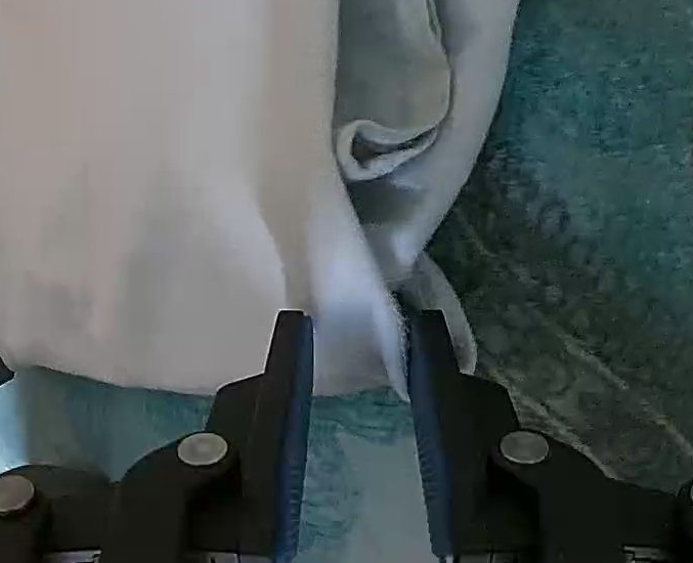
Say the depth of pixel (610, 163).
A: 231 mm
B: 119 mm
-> B
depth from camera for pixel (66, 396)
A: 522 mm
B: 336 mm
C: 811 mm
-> B
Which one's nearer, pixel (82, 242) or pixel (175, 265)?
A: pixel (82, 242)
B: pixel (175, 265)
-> B
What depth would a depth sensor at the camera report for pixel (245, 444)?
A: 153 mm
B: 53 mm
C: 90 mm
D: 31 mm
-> C
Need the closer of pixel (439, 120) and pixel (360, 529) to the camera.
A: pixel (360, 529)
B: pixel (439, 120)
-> B
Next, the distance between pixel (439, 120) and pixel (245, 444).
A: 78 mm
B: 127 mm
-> A
